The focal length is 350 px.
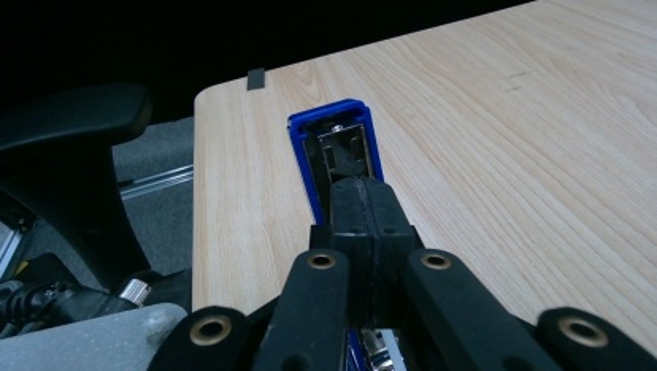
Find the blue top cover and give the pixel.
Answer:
(334,143)

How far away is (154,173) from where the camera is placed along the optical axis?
53.40 inches

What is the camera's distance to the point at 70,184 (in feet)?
1.086

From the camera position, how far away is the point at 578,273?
0.182 meters

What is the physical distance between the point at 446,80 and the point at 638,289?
0.231 m

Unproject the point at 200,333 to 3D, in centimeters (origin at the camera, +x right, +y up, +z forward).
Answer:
(-2.1, -2.4, 5.6)

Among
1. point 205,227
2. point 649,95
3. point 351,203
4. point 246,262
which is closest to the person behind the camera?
point 351,203

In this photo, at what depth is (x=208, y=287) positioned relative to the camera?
0.211 metres

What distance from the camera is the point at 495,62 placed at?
0.347m

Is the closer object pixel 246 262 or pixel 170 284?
pixel 246 262

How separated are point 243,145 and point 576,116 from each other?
27.7cm

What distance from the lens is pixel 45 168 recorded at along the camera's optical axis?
0.309 m

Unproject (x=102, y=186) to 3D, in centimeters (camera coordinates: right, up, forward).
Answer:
(-23.1, -0.1, 35.0)

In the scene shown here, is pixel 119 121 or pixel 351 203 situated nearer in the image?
pixel 351 203

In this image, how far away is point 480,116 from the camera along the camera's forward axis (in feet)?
0.950

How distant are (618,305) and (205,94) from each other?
15.62 inches

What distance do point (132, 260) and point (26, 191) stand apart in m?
0.138

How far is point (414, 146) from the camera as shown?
0.275 metres
